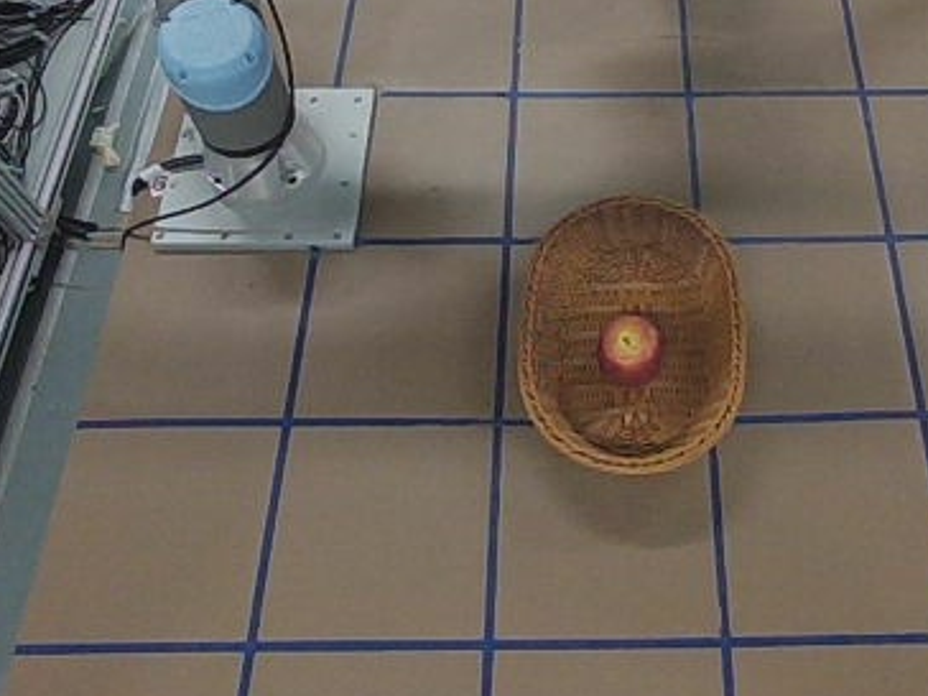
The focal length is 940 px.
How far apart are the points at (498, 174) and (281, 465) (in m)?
0.45
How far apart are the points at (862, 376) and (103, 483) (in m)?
0.86
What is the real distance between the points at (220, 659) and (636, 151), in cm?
76.5
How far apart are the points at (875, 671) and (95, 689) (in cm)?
77.1
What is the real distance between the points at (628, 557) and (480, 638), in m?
0.17
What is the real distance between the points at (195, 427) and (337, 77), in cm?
52.8
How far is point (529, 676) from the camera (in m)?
0.93
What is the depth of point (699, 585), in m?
0.97
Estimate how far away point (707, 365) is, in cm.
107.0
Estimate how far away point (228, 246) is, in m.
1.18
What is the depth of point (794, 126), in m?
1.27
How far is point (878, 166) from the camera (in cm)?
123.2
